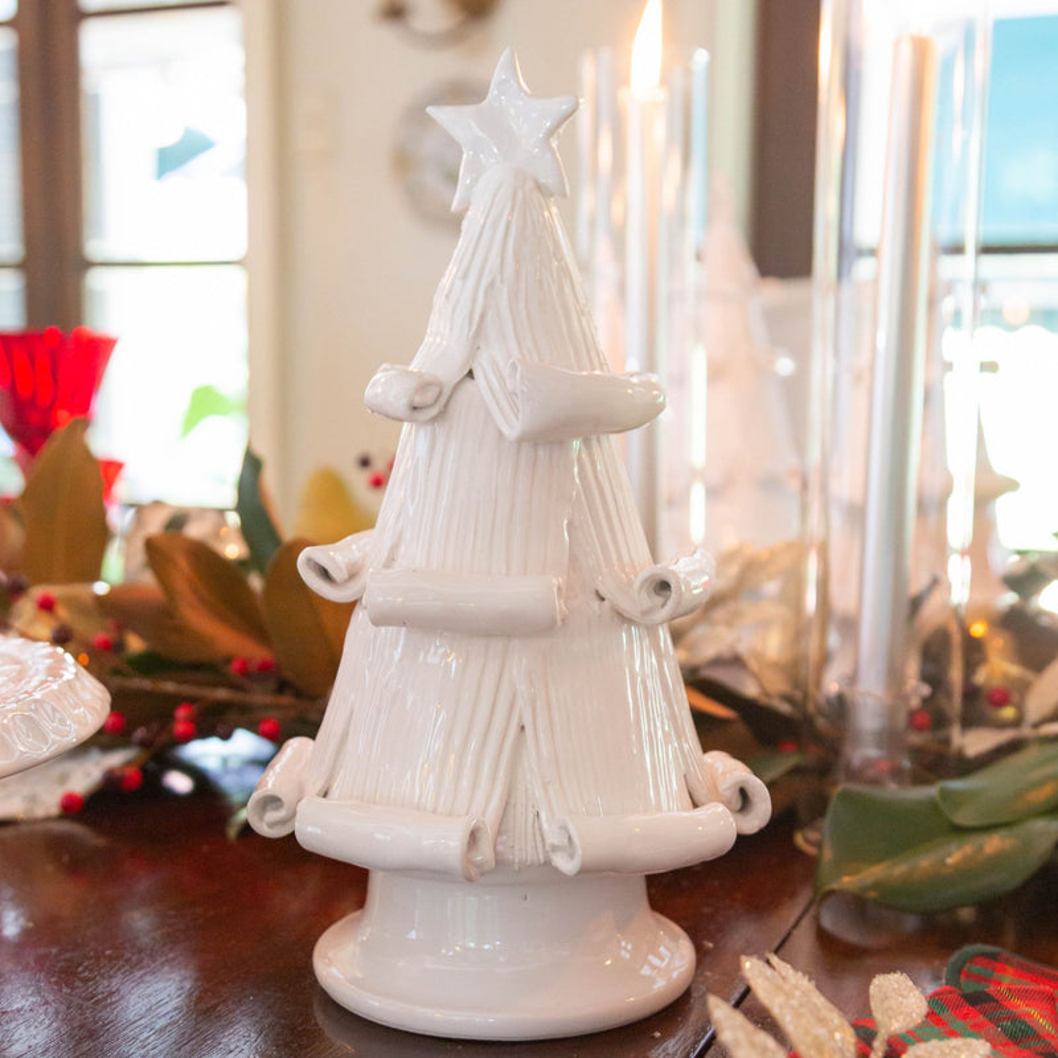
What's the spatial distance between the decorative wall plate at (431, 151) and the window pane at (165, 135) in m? 0.61 m.
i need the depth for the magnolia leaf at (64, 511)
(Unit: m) 1.05 m.
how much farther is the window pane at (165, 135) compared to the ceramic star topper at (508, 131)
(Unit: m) 2.30 m.
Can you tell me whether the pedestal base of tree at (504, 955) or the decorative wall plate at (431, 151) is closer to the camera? The pedestal base of tree.
